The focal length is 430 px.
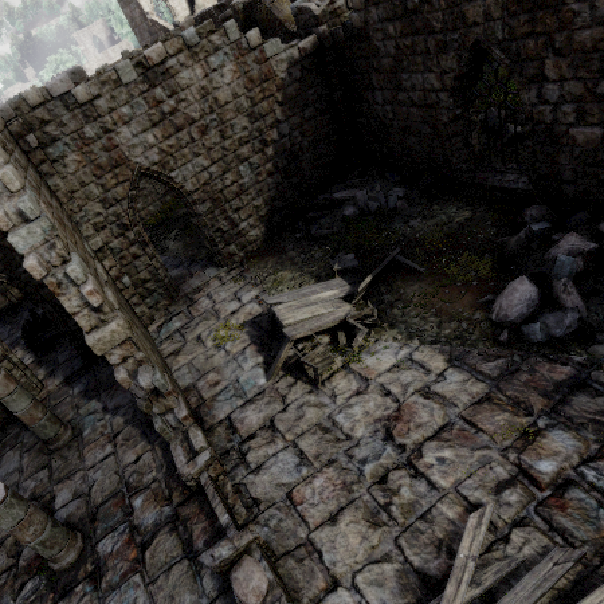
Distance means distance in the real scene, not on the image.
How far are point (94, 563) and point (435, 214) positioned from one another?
36.8 ft

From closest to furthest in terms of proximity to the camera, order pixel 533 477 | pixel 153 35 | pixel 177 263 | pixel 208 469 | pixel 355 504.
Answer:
pixel 533 477 → pixel 355 504 → pixel 208 469 → pixel 177 263 → pixel 153 35

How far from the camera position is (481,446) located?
6954 mm

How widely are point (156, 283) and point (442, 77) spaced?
374 inches

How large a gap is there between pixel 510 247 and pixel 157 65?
385 inches

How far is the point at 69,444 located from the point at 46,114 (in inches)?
329

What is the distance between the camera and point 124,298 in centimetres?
1191

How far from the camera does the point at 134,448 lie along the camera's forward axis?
30.9 feet

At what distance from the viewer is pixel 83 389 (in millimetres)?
11943

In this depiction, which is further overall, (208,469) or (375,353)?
(375,353)

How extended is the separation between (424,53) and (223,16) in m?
9.14

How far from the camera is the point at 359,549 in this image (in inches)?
249

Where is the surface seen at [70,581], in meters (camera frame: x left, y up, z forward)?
(4.23, -5.10, 7.34)

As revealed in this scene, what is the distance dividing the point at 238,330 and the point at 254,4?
11646 mm

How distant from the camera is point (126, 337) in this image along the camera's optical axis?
25.4ft

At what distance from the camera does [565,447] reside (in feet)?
21.5

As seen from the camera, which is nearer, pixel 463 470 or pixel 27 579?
pixel 463 470

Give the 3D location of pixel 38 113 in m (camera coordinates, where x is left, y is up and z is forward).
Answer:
(6.58, 4.70, 10.08)

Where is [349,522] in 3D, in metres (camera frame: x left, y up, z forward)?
(-0.70, -3.38, 6.65)

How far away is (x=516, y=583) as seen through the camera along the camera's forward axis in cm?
550

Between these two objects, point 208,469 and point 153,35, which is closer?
point 208,469

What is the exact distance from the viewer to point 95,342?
24.6ft

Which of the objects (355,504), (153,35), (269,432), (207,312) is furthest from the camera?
(153,35)
